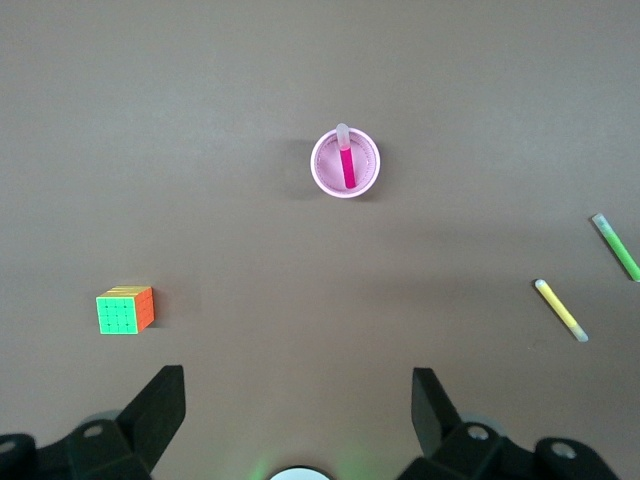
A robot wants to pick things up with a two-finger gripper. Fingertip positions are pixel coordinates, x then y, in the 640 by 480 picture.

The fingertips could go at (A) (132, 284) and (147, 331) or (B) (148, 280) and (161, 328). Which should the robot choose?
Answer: A

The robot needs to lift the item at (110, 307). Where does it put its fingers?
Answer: [[112, 284], [142, 332]]

